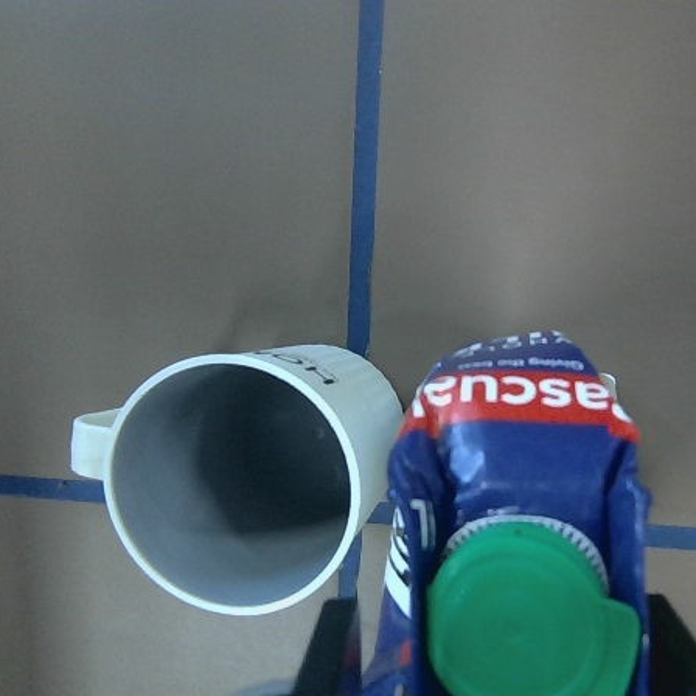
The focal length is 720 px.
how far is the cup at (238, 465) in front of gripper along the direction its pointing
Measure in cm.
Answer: The cup at (238, 465) is 15.0 centimeters ahead.
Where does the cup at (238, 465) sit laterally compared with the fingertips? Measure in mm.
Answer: Just about 98 millimeters to the left.
